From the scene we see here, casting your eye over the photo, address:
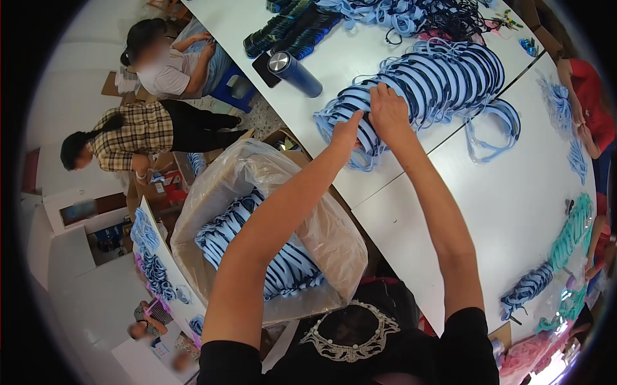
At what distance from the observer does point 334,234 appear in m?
0.419

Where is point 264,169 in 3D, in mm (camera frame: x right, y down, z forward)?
(-103, -46, 350)

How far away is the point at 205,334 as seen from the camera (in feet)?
0.527

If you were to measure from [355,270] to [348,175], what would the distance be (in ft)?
0.954

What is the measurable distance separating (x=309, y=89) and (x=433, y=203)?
0.460 metres

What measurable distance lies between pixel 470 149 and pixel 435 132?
0.128 m

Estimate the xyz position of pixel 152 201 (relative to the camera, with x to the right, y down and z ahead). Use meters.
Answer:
(-1.724, 0.065, 1.476)

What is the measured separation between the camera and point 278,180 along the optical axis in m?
0.358

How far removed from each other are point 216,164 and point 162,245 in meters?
1.290

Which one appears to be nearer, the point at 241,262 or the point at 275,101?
the point at 241,262

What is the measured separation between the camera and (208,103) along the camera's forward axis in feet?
5.590

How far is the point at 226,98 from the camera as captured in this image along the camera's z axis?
4.818ft

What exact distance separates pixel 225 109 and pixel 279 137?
4.242 ft

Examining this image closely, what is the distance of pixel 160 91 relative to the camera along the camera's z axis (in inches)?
27.93

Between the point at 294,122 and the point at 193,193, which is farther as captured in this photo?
the point at 294,122

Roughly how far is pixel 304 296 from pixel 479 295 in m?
0.444

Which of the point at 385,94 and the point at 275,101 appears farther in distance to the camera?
the point at 275,101

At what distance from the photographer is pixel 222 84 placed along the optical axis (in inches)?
45.56

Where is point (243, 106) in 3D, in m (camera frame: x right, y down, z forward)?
(-0.696, -0.795, 1.553)

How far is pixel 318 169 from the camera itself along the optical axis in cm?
33.1

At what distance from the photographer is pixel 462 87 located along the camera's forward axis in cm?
35.2

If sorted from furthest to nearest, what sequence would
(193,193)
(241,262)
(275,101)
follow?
(275,101)
(193,193)
(241,262)

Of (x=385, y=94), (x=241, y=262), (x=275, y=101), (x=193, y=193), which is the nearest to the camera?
(x=241, y=262)
